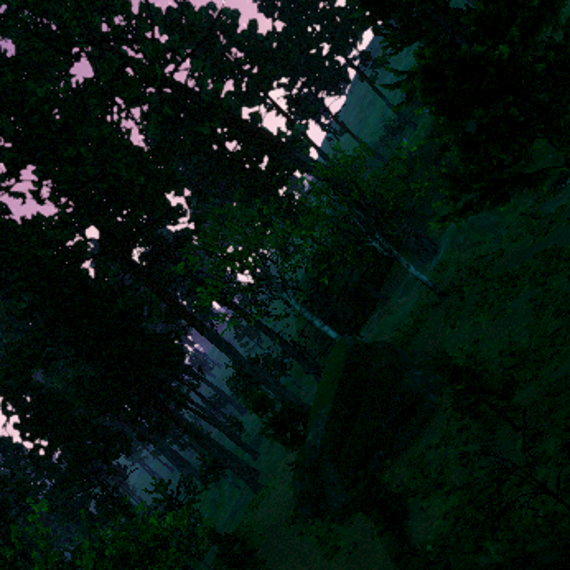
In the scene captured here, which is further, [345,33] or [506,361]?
[345,33]

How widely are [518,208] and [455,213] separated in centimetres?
2216

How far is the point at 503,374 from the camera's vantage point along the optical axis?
22.0 meters

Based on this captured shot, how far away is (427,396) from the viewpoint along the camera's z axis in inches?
963

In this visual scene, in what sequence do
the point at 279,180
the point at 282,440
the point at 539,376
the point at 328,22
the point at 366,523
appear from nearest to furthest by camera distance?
the point at 539,376, the point at 366,523, the point at 282,440, the point at 279,180, the point at 328,22

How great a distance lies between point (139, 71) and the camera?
133 ft

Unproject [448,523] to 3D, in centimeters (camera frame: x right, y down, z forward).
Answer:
(513, 752, 1620)

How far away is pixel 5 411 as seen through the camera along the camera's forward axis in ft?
145

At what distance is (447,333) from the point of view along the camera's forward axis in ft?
89.1

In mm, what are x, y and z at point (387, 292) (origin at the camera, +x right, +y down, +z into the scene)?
(10093, 1240, 55462)

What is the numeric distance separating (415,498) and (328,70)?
62.5m

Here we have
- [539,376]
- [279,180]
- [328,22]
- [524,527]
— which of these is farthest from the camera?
[328,22]

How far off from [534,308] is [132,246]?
33.5m

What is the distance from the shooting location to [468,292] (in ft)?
94.9

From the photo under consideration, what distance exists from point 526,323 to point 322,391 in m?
8.89

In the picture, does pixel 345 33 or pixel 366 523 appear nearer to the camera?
pixel 366 523

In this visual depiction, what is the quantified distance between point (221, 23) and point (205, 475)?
47.8 meters

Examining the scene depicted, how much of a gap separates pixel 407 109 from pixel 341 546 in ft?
225

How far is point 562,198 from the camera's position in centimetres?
3252

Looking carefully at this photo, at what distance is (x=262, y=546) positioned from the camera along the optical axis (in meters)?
28.9

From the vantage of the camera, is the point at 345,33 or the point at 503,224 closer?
the point at 503,224

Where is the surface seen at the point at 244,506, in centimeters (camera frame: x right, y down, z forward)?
(-310, 1741, 3889)

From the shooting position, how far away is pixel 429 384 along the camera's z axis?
81.8ft
